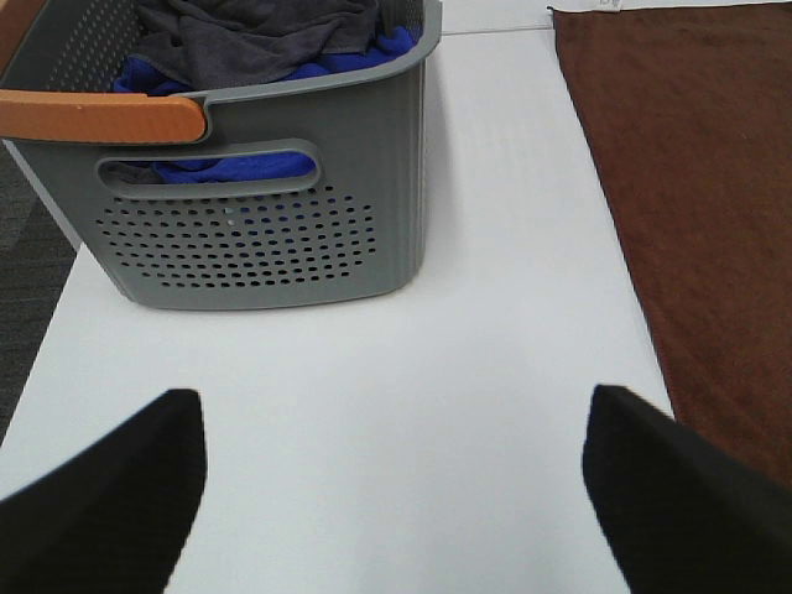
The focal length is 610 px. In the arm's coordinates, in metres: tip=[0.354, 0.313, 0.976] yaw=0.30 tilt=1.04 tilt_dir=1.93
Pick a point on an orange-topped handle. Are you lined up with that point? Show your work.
Orange-topped handle: pixel (100, 118)
Where the gripper would land if it went straight down: below the picture
Gap right in the picture: about -0.145 m
Gap up in the picture: about 0.190 m
Picture right, in the arm's axes = (cos(yaw), sin(yaw)) = (cos(0.30), sin(0.30)) = (0.955, 0.296)
Picture up, in the arm's axes = (-sin(yaw), cos(yaw)) = (-0.296, 0.955)
Move = gap right * picture right + gap up * picture up = -0.145 * (0.955, 0.296) + 0.190 * (-0.296, 0.955) = (-0.195, 0.139) m
New position = tip + move = (0.354, 0.313) + (-0.195, 0.139) = (0.159, 0.452) m
Distance to move = sqrt((-0.195)^2 + 0.139^2) = 0.239 m
Lined up (within 0.02 m)? 0.239 >= 0.02, so no
